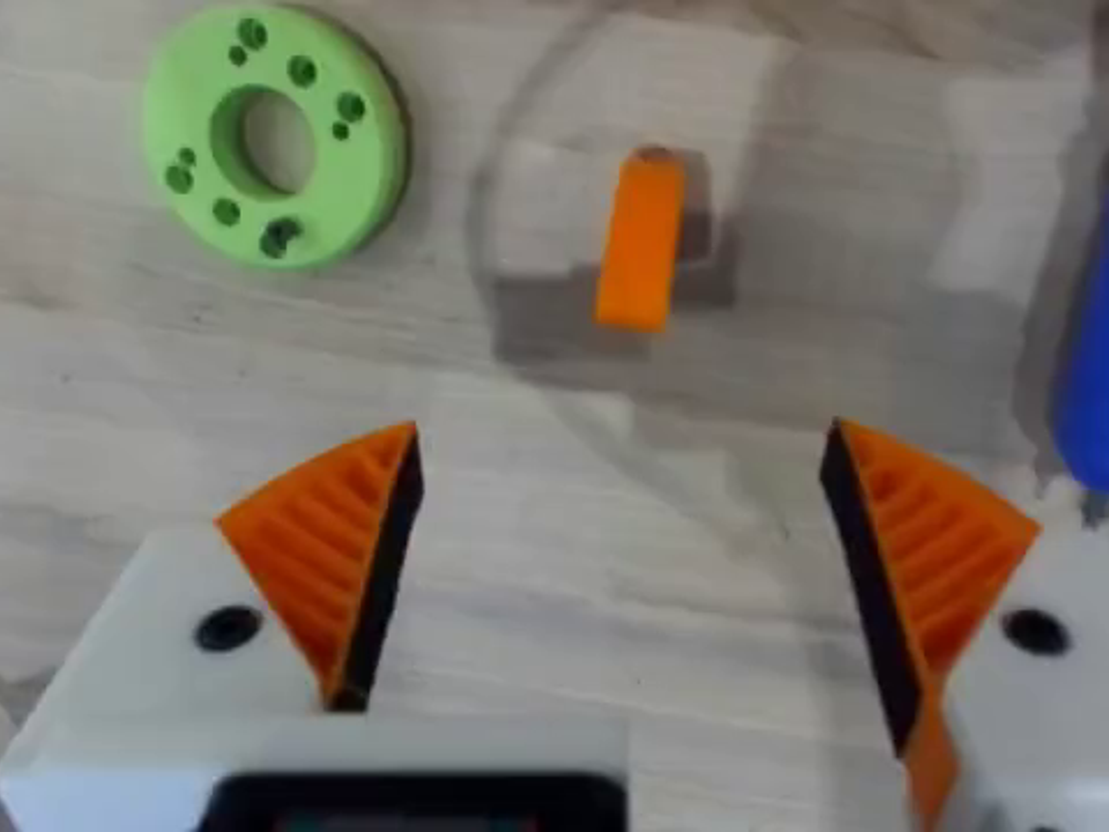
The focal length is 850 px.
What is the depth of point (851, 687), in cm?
37.3
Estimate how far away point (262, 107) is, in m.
0.302
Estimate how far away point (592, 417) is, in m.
0.337
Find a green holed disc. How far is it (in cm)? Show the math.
Location: (248, 49)
Edge pixels: (144, 137), (405, 137)
Size in pixels = 405 − 144 = 261 px
True size ≈ 9.0 cm
Depth = focal length × true size ÷ size in pixels = 850 × 9.0 ÷ 261 = 29.3 cm
